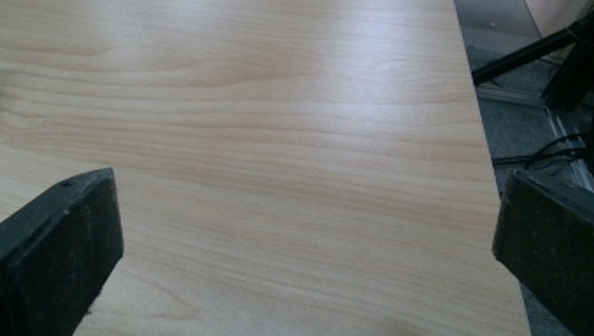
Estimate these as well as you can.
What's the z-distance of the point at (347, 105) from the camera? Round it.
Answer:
0.19m
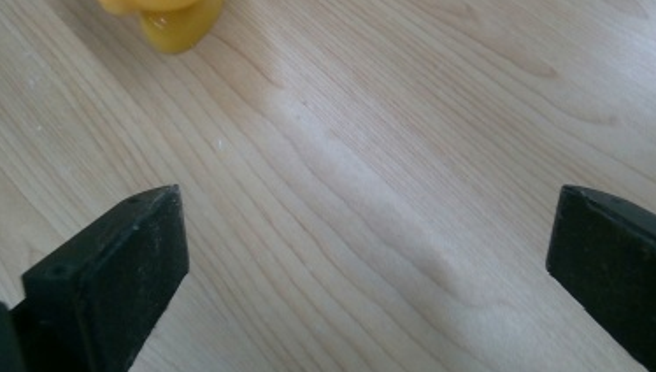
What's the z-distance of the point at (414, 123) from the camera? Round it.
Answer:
0.17m
